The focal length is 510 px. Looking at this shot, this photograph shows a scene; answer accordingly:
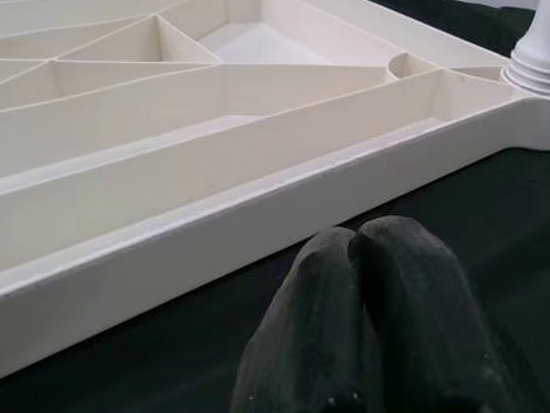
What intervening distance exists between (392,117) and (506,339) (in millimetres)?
197

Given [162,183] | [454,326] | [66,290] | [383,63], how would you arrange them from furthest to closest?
[383,63] > [162,183] > [66,290] > [454,326]

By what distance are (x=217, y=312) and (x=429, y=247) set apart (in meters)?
0.099

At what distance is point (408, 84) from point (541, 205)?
0.279 ft

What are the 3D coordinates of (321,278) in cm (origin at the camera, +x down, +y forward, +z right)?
(1.0, 7.2, 0.7)

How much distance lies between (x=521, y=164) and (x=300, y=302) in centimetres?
20.0

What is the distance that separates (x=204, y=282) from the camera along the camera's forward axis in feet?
0.562

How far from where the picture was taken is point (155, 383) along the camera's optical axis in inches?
5.64

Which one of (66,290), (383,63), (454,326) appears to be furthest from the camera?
(383,63)

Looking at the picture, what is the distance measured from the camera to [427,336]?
62 mm

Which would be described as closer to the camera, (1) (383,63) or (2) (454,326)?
(2) (454,326)

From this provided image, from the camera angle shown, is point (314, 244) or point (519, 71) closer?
point (314, 244)

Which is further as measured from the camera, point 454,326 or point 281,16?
point 281,16

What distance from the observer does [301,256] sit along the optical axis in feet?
0.301

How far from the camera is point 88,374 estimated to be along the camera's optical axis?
5.73 inches

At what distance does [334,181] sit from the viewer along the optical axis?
0.606 ft

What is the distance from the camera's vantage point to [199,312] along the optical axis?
0.534 ft

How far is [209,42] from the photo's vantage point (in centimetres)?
35.1

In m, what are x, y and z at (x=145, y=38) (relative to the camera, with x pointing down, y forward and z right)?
(-0.098, 0.301, -0.075)

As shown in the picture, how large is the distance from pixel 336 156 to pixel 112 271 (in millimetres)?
123

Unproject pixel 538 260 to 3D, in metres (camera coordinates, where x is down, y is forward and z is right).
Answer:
(0.019, 0.178, 0.096)

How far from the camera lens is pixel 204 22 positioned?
1.180 feet

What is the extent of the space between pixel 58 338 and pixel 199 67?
14.1 cm
